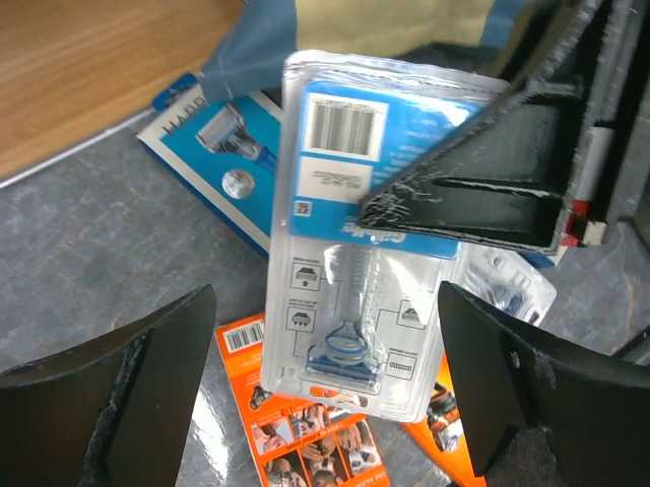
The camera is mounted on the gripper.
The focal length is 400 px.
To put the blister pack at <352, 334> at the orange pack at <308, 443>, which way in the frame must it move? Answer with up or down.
down

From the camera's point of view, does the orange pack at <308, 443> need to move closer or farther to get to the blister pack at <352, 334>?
closer

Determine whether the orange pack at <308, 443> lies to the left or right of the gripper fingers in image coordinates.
left

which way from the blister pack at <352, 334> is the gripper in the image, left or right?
left

